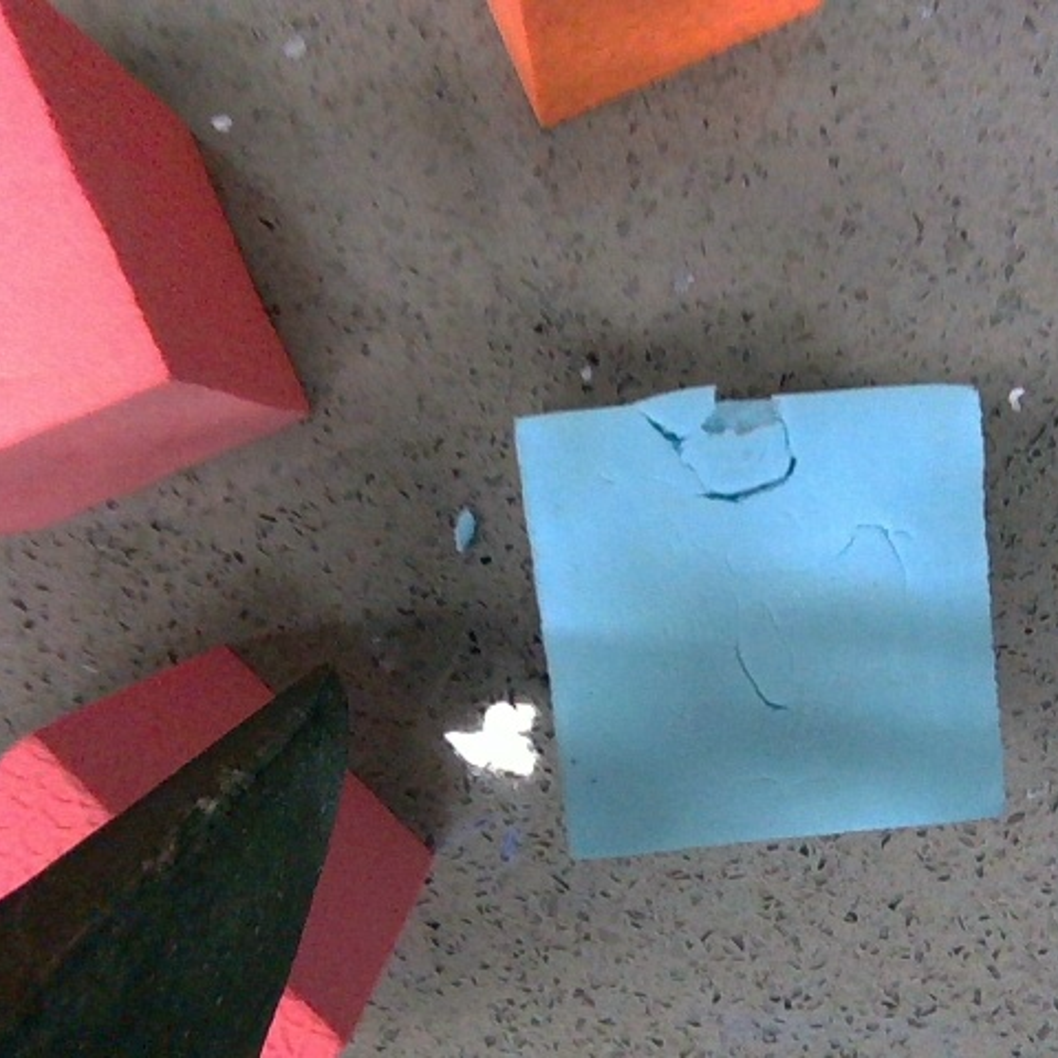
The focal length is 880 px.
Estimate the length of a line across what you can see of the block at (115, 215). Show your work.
Physical size ≈ 6.7 cm
Edges: (115, 62), (115, 494)
Apparent size = 494 - 62 = 432 px
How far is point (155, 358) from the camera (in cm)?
10.5
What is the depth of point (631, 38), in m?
0.149
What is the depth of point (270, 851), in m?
0.082
